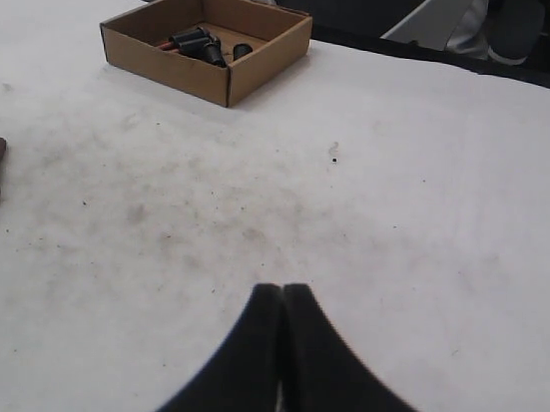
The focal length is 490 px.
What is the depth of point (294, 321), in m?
0.096
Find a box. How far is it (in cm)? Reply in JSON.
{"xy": [213, 11], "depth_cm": 58.0}
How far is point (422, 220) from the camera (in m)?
0.345
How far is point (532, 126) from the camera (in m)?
0.455
